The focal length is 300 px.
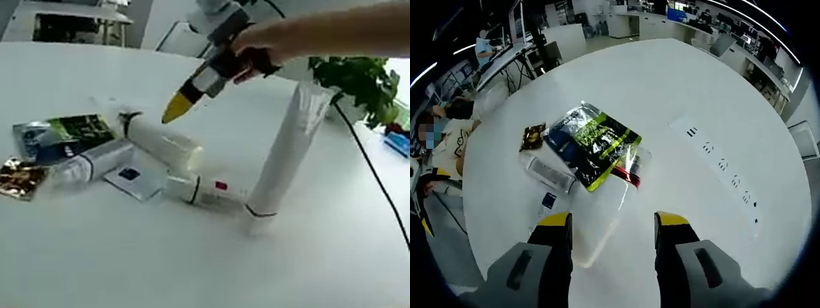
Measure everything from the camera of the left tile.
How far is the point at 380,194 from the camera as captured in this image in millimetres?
602

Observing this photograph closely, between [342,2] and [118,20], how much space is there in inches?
83.11

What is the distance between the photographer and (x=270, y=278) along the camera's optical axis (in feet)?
0.960

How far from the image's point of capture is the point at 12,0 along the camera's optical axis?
58.92 inches

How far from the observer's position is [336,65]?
0.976 metres

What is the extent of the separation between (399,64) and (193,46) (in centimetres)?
185.9

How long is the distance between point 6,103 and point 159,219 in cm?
38.3

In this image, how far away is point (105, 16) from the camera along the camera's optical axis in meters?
2.338

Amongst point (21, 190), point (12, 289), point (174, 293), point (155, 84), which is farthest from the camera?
point (155, 84)

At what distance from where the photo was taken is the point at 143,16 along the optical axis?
8.930 feet

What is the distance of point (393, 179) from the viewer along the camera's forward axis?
2.408 ft

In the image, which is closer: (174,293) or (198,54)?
(174,293)

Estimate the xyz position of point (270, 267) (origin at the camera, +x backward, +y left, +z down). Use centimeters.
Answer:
(-30.8, -7.3, 12.4)

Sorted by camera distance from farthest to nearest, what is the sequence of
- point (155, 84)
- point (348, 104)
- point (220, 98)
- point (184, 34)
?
point (184, 34)
point (348, 104)
point (220, 98)
point (155, 84)

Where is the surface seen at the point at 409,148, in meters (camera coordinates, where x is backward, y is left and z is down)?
(-1.053, -0.863, -0.043)

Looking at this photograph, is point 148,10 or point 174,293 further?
point 148,10

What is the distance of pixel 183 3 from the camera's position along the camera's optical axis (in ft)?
8.980

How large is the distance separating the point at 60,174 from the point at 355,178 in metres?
0.603

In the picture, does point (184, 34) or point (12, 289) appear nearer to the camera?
point (12, 289)

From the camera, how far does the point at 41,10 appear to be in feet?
6.451

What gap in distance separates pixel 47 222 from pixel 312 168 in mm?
502

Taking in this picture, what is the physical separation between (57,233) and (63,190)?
68mm

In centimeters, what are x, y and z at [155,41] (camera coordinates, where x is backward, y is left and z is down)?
(-283.5, 49.1, -113.2)
